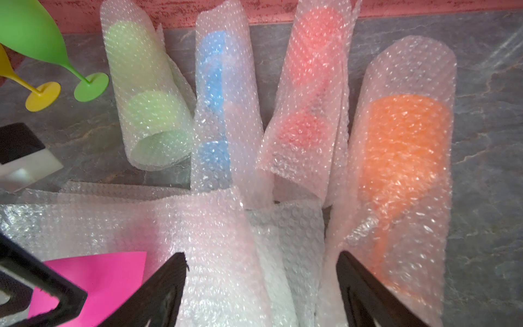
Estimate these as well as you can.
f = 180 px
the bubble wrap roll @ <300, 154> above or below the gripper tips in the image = above
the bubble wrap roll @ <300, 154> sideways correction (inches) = 1.5 to the right
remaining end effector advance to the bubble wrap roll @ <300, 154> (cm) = 9.5
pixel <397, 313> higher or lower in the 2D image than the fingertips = lower
